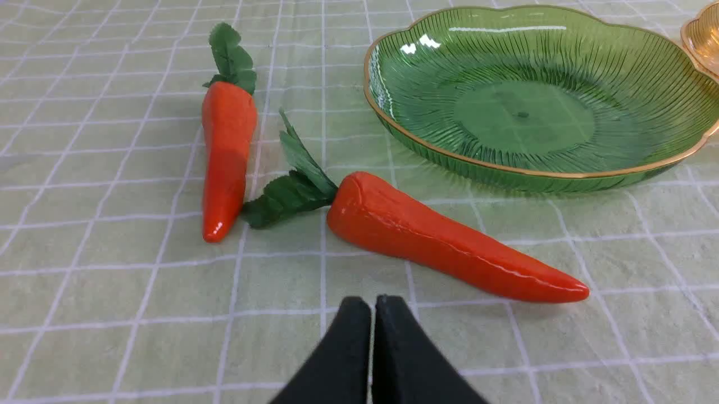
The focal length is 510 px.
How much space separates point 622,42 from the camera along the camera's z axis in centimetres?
41.1

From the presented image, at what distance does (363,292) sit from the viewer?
0.893ft

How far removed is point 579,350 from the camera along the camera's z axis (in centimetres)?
24.5

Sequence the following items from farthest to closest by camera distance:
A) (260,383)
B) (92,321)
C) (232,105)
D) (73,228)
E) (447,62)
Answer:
(447,62)
(232,105)
(73,228)
(92,321)
(260,383)

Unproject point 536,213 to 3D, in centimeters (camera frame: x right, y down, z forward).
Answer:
(10.8, 0.3, 31.4)

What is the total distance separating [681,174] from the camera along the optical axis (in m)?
0.34

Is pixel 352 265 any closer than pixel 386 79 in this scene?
Yes

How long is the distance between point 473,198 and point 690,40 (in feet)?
0.79

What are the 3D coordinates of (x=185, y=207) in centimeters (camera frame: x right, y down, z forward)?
(-11.3, 0.0, 32.6)

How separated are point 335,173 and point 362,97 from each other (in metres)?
0.10

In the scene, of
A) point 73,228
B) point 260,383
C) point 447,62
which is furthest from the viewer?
point 447,62

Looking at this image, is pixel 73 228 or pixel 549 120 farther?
pixel 549 120

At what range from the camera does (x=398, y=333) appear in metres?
0.10

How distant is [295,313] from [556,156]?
0.21 meters

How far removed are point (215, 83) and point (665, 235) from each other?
313 mm

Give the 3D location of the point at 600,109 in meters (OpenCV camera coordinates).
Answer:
(0.184, -0.076, 0.393)

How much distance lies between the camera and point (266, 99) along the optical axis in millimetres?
425

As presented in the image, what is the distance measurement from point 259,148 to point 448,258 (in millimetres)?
175

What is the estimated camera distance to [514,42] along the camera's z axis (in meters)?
0.45

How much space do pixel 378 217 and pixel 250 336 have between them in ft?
0.29

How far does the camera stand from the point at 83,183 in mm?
348

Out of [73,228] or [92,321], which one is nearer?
[92,321]

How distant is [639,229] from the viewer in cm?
30.2
